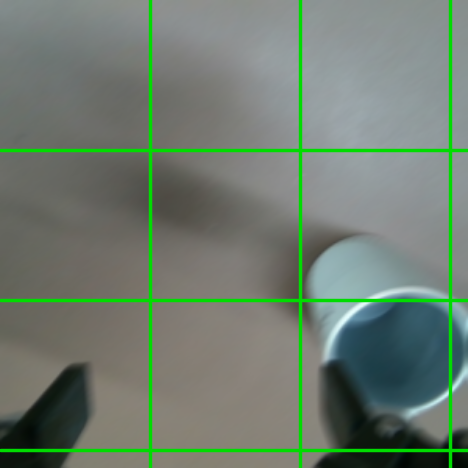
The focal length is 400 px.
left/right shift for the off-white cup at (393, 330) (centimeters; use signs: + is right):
13.0
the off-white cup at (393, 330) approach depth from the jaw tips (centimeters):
12.0
